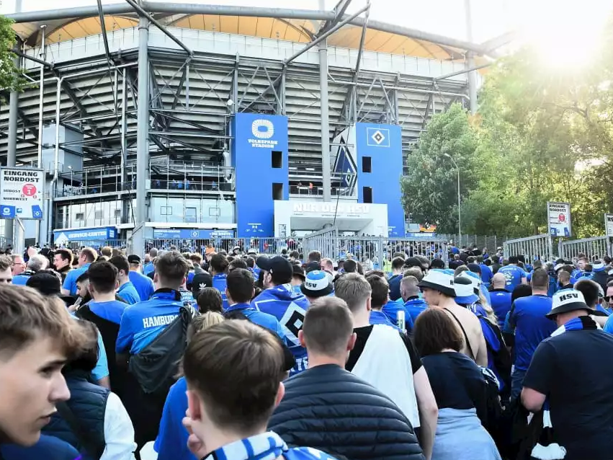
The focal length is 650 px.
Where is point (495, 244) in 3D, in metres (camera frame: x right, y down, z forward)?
(7.99, 0.59, 27.15)

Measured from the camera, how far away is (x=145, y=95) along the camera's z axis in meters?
38.2

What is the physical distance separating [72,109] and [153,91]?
24.1 feet

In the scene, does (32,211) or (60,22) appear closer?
(32,211)

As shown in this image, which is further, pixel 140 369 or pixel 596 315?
pixel 596 315

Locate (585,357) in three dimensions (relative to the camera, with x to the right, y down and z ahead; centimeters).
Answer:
(152, 70, 349)

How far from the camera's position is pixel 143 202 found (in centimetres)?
3807

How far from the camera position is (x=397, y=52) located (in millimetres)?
49636

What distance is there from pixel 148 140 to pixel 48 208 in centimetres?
824

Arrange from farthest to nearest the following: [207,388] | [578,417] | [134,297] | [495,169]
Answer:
1. [495,169]
2. [134,297]
3. [578,417]
4. [207,388]

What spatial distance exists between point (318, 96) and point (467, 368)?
4290cm

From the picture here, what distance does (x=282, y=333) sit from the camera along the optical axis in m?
4.58

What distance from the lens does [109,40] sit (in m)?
40.6

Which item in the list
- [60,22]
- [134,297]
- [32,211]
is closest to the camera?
[134,297]

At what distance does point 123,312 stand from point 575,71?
67.4ft

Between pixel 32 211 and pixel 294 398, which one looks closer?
pixel 294 398

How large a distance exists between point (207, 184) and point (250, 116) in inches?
228

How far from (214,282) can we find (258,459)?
6413 millimetres

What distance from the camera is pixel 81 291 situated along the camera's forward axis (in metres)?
6.40

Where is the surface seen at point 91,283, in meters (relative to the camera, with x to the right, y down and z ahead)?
(-1.56, 0.39, 4.86)

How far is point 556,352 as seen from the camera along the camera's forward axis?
11.5ft

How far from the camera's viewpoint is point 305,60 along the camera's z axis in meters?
42.5

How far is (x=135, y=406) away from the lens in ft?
14.9
